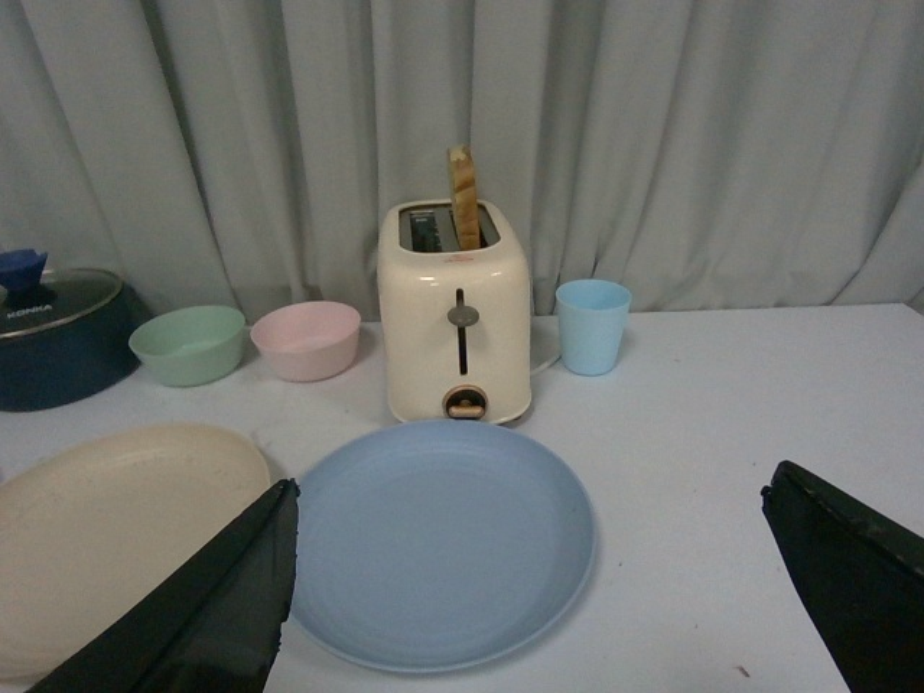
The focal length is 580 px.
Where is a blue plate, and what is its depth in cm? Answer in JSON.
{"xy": [448, 540], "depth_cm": 42.1}
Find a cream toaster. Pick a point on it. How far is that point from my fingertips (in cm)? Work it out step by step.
Where the fingertips would meet: at (507, 482), depth ≈ 10.0 cm
Cream toaster: at (454, 303), depth ≈ 46.1 cm
Ahead = object depth − fingertip depth = 46.1 − 10.0 = 36.1 cm
Right of the fingertips ≈ -1.5 cm
Down from the fingertips ≈ -6.2 cm
Total distance = √(ahead² + right² + down²) = √(36.1² + (-1.5)² + (-6.2)²) = 36.7 cm
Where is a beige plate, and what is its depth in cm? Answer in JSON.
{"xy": [113, 513], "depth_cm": 45.3}
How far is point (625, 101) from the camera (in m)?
0.579
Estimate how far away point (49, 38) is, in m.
0.529
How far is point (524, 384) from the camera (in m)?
0.532
